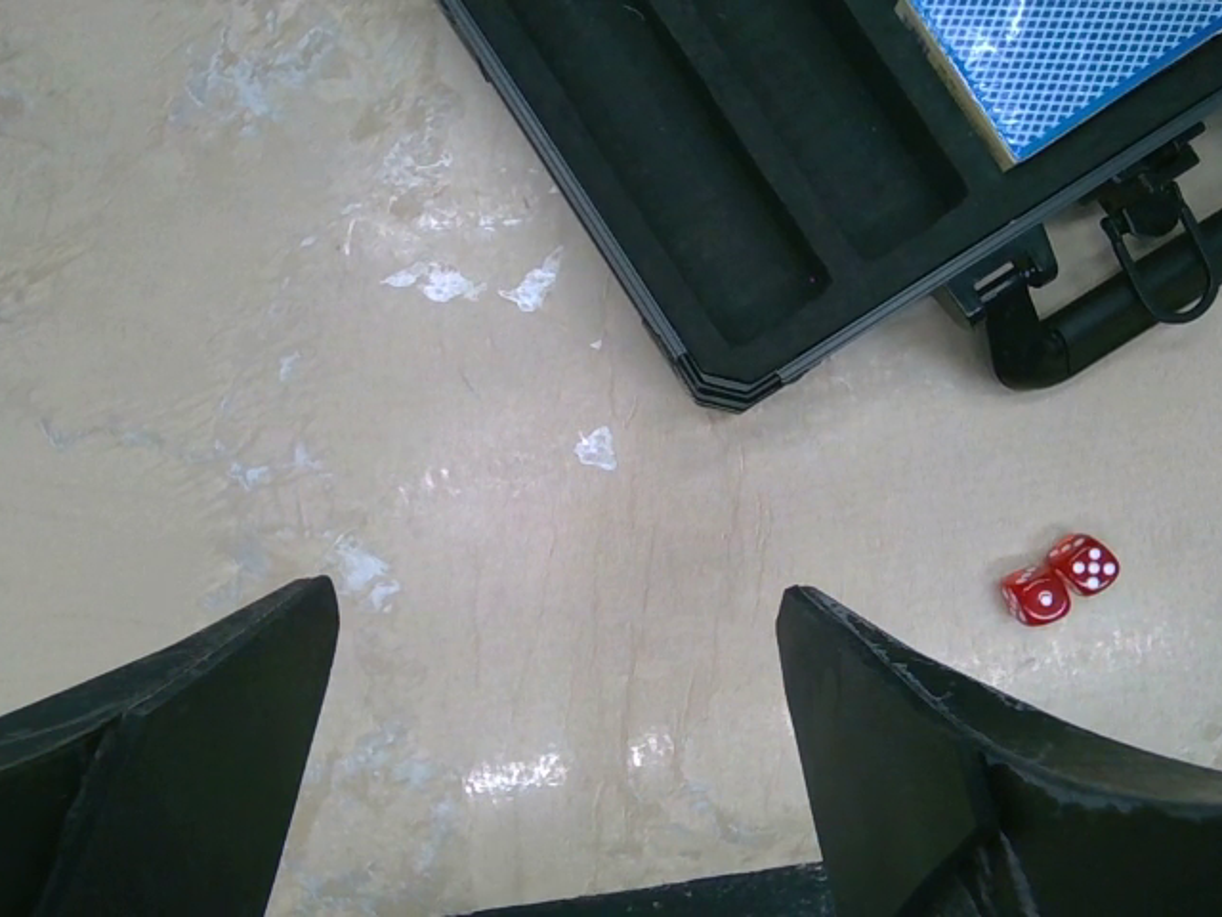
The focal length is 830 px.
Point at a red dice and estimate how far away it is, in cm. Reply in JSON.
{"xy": [1083, 562], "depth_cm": 30.1}
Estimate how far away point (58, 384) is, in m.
0.353
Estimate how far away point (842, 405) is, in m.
0.324
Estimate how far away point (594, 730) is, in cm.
33.7
